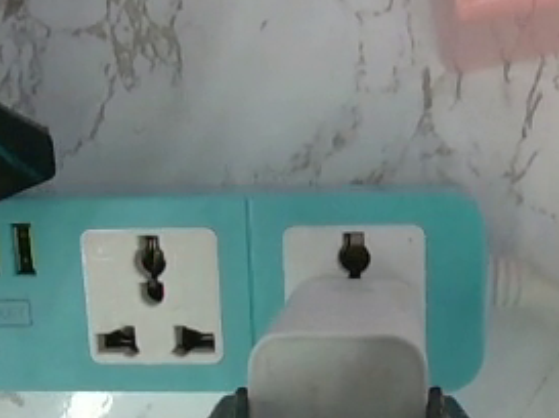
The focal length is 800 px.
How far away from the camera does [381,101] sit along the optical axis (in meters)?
0.223

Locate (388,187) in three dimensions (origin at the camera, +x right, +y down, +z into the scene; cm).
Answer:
(3.0, -0.6, 22.2)

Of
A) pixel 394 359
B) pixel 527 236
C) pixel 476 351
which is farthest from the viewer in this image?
pixel 527 236

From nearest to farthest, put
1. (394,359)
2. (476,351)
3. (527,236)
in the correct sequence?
(394,359)
(476,351)
(527,236)

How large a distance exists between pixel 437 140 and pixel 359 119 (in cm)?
2.2

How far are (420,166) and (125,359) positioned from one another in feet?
0.306

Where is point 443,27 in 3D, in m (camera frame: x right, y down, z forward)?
(0.039, -0.043, 0.194)

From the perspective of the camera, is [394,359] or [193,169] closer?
[394,359]

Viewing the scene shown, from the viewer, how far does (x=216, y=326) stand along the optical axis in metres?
0.197

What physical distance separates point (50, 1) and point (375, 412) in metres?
0.162

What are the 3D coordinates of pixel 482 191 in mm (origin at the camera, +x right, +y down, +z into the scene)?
(55, -5, 217)

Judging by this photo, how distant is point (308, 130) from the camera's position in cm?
22.6

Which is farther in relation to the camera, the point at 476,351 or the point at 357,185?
the point at 357,185

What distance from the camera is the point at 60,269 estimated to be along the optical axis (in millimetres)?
203

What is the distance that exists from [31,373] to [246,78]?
9.7cm

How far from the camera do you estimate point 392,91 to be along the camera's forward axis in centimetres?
22.2

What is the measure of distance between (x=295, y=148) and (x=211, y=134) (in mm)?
24

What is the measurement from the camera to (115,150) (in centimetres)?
23.5

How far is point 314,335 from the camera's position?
13.4cm

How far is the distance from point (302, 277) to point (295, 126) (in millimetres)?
52

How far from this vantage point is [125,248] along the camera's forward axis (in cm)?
20.1

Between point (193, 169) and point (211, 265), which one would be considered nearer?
point (211, 265)

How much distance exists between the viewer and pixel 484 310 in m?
0.186
